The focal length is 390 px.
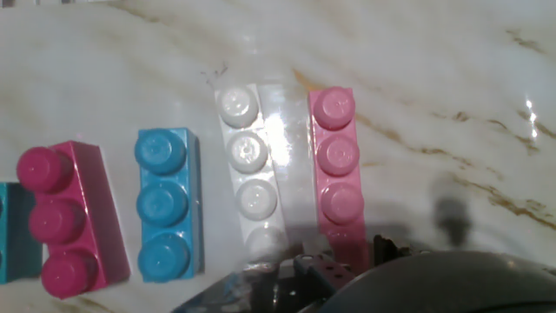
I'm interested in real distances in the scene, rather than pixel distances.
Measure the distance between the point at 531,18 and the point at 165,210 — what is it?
0.302m

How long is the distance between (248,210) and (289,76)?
109 millimetres

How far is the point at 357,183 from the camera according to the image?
271 millimetres

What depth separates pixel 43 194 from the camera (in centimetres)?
24.6

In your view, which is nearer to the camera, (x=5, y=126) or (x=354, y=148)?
(x=354, y=148)

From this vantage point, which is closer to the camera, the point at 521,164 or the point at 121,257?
the point at 121,257

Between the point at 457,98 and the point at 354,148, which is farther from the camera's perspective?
the point at 457,98

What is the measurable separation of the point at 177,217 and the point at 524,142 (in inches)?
10.06

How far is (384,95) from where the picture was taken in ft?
0.971

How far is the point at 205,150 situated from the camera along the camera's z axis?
0.291m

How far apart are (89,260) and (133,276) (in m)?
0.051

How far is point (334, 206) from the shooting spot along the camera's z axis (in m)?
0.252

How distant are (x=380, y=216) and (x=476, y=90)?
11.9 cm

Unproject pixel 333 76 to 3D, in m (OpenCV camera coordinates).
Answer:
(0.037, -0.062, 0.296)

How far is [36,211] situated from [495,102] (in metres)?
0.320

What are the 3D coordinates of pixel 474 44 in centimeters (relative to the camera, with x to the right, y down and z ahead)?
(14.5, -8.7, 30.0)

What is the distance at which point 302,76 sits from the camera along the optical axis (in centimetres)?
29.6

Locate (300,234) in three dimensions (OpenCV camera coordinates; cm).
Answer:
(1.2, 5.5, 28.8)

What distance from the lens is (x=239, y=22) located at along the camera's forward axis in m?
0.298

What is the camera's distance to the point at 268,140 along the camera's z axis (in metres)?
0.292

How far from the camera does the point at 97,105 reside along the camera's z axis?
0.956 feet
